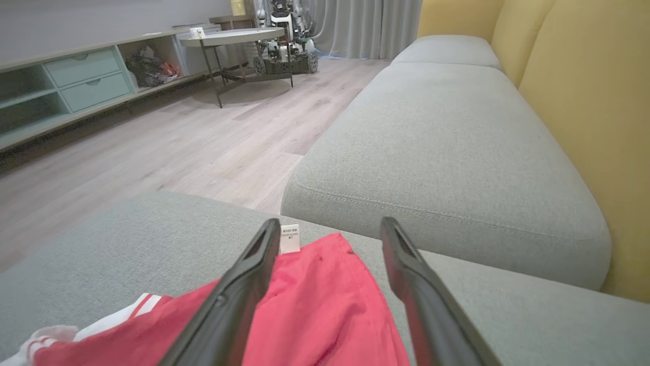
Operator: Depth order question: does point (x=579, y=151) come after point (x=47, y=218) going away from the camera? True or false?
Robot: false
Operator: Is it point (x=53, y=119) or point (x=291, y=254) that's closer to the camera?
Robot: point (x=291, y=254)
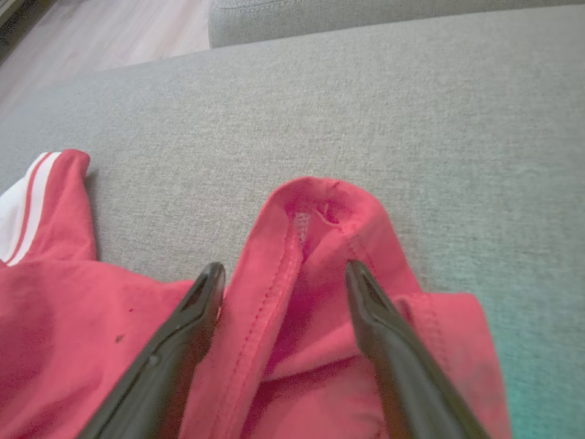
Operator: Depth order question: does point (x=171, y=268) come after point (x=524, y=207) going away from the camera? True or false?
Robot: true
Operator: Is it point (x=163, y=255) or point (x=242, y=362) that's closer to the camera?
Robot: point (x=242, y=362)
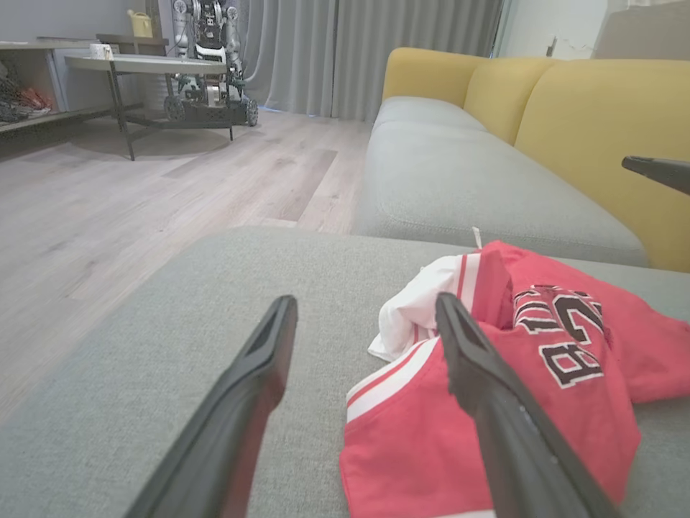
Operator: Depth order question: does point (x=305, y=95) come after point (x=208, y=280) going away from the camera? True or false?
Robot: true
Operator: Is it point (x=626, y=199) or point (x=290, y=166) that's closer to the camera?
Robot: point (x=626, y=199)
